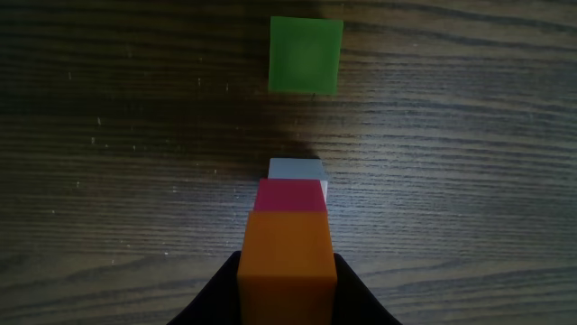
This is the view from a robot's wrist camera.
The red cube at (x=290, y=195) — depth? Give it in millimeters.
108 millimeters

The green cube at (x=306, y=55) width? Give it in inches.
1.0 inches

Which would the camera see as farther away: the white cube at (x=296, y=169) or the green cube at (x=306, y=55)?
the white cube

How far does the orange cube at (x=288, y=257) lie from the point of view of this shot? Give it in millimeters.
82 millimeters

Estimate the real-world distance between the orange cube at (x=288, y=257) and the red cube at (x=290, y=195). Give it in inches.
1.2 inches

